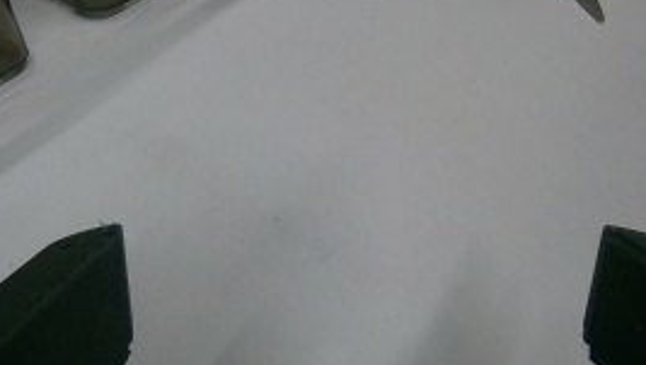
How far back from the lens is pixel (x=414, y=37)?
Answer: 21.8 centimeters or so.
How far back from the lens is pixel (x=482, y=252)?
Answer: 15.4 centimeters or so.
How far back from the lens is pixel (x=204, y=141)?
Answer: 16.8 centimeters or so.
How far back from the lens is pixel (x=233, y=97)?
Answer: 18.2 centimeters or so.
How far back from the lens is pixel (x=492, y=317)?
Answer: 14.0 centimeters or so.
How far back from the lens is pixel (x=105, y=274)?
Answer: 7.9 centimeters or so.
